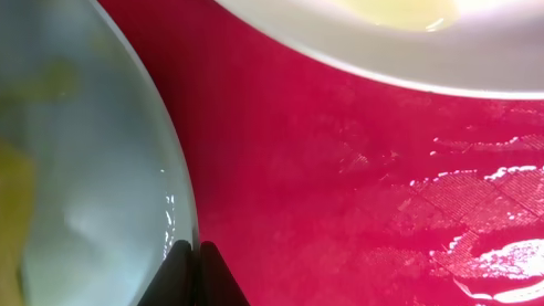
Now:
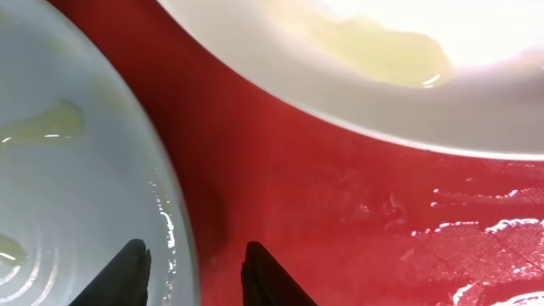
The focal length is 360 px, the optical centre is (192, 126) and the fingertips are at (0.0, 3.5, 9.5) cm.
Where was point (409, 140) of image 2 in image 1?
[411, 82]
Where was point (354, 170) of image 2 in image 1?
[354, 120]
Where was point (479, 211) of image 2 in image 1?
[478, 159]
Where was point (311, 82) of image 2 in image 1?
[311, 25]
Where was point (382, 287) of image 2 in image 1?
[378, 237]
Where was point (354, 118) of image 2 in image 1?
[356, 61]
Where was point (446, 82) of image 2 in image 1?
[449, 25]
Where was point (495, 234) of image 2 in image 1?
[493, 182]
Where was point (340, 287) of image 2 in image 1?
[337, 238]
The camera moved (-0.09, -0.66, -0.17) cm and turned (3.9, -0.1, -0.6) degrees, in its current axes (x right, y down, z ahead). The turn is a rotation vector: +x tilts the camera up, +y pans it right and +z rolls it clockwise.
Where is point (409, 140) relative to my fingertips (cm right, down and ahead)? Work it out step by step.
In image 1: (411, 82)
Lens distortion: small
With the camera's turn undone = (411, 82) rotated by (-3.9, 0.1, 0.6) degrees = (411, 109)
Disparity in y = 109 − 140 = -31 px
Pixels from centre = 109 − 126 = -17 px
Depth = (focal length × move down − pixels from centre × move ahead) / disparity = (360 × (-0.66) − (-17) × (-0.17)) / (-31) = (-237.6 − 2.89) / (-31) = -240.49 / (-31) = 7.8 cm
Right of the camera = (x − centre x) × depth / focal length = (409 − 192) × 7.8 / 360 = 4.7 cm
Down from the camera = (y − centre y) × depth / focal length = (140 − 126) × 7.8 / 360 = 0.3 cm
From the fingertips = (right, down, depth) − fingertips = (4.7, 0.3, 7.8) − (0.0, 3.5, 9.5) = (4.7, -3.2, -1.7) cm
Between the fingers? no
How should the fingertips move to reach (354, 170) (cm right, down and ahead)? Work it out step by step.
In image 1: (354, 120)
Lens distortion: small
With the camera's turn undone = (354, 120) rotated by (-3.9, 0.1, 0.6) degrees = (355, 146)
Disparity in y = 146 − 170 = -24 px
Pixels from centre = 146 − 126 = 20 px
Depth = (focal length × move down − pixels from centre × move ahead) / disparity = (360 × (-0.66) − 20 × (-0.17)) / (-24) = (-237.6 − (-3.4)) / (-24) = -234.2 / (-24) = 9.8 cm
Right of the camera = (x − centre x) × depth / focal length = (354 − 192) × 9.8 / 360 = 4.4 cm
Down from the camera = (y − centre y) × depth / focal length = (170 − 126) × 9.8 / 360 = 1.2 cm
From the fingertips = (right, down, depth) − fingertips = (4.4, 1.2, 9.8) − (0.0, 3.5, 9.5) = (4.4, -2.3, 0.3) cm
Between the fingers? no
